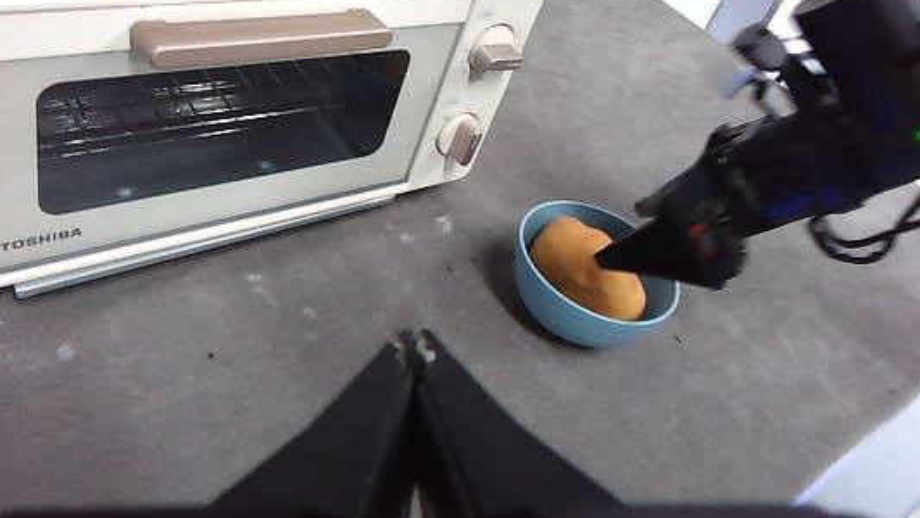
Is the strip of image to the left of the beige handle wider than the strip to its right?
no
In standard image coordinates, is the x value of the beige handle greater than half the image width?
no
